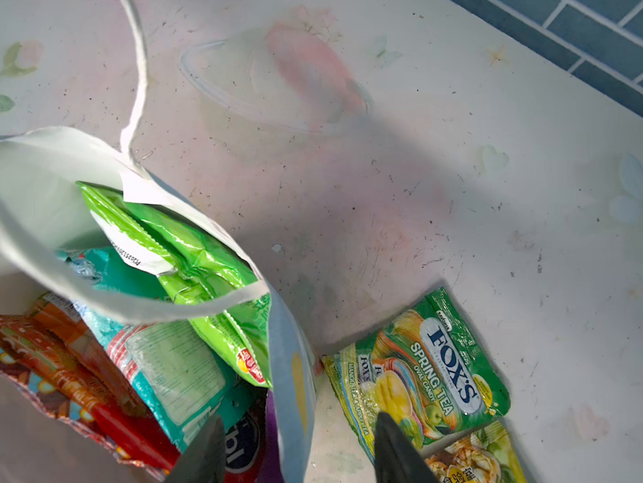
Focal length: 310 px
I can touch the bag at x=22, y=185 with my fingertips by moving 5.4 in left, 1.9 in up and 3.4 in forward.
The left/right displacement of the yellow packet at x=478, y=470 relative to the tool tip is 7.4 in right.
Looking through the camera, the yellow packet at x=478, y=470 is about 12.0 in away.
In the photo, the green packet at x=418, y=372 is found to the right of the gripper.
Projected onto the approach axis, the distance from the fingertips to the green packet at x=418, y=372 comes to 6.8 in.
The gripper-frame vertical offset from the gripper line to the yellow packet at x=478, y=470 comes out to 9.1 in down.
